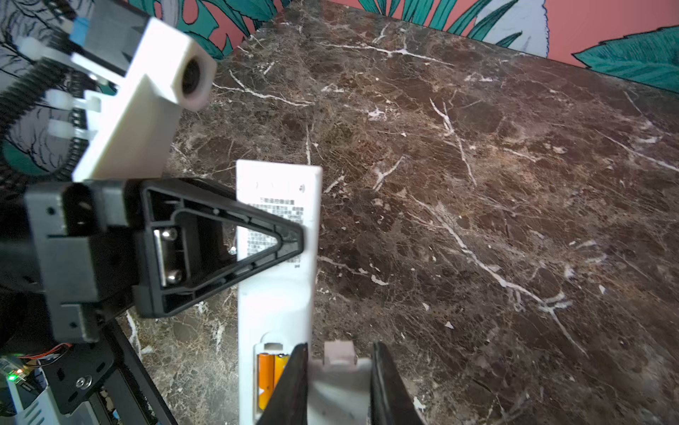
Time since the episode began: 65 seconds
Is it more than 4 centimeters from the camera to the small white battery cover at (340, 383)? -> yes
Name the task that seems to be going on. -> fitting or removing a remote's battery cover
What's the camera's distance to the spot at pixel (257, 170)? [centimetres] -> 13.3 centimeters
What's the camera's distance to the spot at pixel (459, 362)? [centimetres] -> 24.3 centimeters
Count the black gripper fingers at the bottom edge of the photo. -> two
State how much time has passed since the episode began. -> 65 seconds
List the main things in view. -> white remote, batteries, small white cover, robot grippers, brown marbled surface, leaf-patterned backdrop
